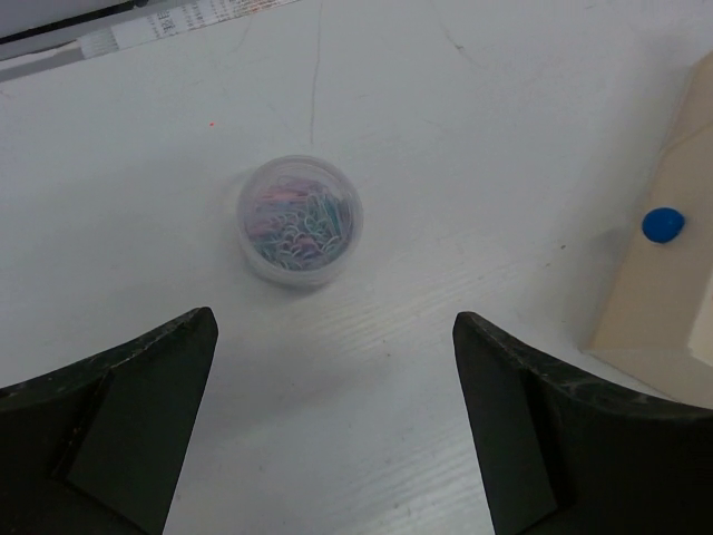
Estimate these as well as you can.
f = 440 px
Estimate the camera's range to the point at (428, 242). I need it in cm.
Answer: 25.7cm
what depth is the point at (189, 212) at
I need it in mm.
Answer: 250mm
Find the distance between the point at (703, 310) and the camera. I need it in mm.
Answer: 184mm
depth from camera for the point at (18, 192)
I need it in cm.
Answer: 24.5cm
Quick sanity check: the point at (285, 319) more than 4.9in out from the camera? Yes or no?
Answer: yes
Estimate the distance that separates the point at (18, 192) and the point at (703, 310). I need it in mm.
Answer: 349mm
